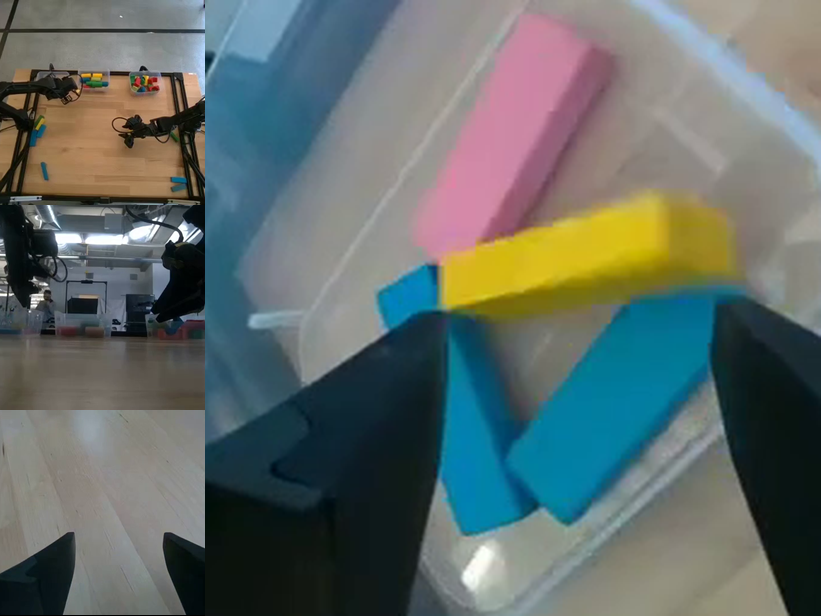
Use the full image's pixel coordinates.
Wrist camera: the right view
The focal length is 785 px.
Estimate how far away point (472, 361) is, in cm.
22.7
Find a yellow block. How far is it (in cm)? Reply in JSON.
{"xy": [585, 254], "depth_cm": 17.7}
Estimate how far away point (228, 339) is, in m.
0.291
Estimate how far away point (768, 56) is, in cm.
19.1
